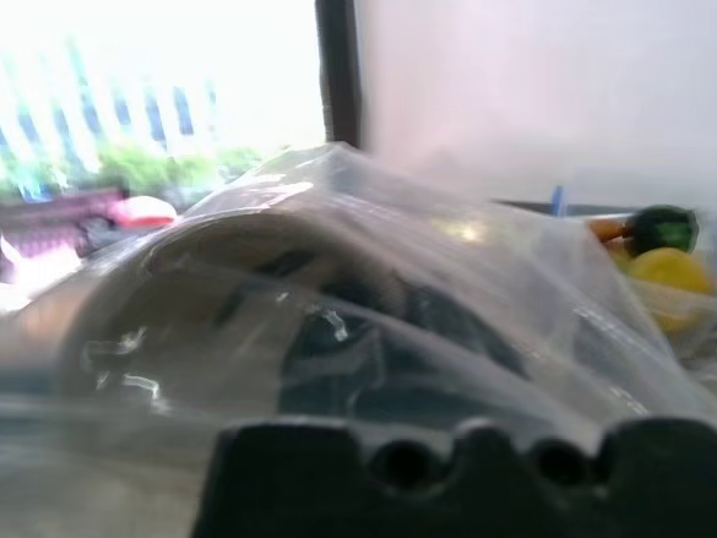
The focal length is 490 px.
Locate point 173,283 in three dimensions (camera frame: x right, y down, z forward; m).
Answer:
(-0.059, 0.005, 0.152)

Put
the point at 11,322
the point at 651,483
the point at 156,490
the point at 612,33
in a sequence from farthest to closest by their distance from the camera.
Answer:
1. the point at 612,33
2. the point at 11,322
3. the point at 156,490
4. the point at 651,483

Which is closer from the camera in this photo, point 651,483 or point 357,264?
point 651,483

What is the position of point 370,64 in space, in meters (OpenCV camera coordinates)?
(0.019, -0.322, 0.751)

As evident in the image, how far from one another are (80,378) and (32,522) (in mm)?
37

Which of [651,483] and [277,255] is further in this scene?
[277,255]

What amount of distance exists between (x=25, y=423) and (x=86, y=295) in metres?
0.04

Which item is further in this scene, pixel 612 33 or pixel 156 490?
pixel 612 33

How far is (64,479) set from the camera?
114 millimetres

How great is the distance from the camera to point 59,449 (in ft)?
0.39

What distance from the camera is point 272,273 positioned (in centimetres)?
16.7

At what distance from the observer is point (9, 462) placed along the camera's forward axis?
11.5 centimetres

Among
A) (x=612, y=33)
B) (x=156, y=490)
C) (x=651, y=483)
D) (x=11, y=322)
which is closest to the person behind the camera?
(x=651, y=483)

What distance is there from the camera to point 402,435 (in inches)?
5.48

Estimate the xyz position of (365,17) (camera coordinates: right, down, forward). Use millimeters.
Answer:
(11, -385, 729)

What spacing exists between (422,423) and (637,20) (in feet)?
2.20

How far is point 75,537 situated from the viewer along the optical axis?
107 mm

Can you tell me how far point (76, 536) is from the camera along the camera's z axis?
107 mm

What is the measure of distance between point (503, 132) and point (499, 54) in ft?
0.36

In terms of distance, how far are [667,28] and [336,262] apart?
0.65 metres

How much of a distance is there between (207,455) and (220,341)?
0.123 ft

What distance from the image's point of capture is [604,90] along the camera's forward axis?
0.65 metres

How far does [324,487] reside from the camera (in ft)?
0.18
